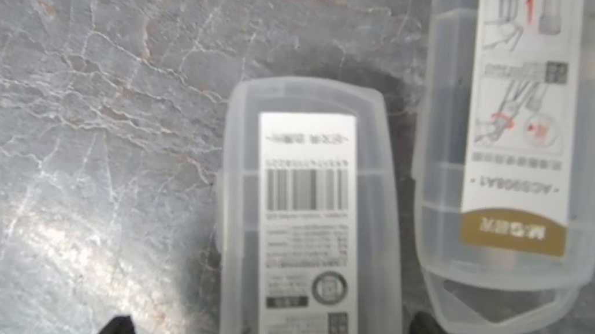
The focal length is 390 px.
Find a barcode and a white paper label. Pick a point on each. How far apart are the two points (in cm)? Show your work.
Barcode: pixel (298, 190), depth ≈ 10.0 cm
White paper label: pixel (307, 143), depth ≈ 10.1 cm
Gap across the image ≈ 1.1 cm
Depth gap = 10.1 − 10.0 = 0.1 cm
Total distance = √(gap across the image² + depth gap²) = √(1.1² + 0.1²) = 1.1 cm
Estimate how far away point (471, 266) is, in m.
0.097
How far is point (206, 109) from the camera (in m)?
0.120
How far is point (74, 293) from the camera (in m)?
0.121
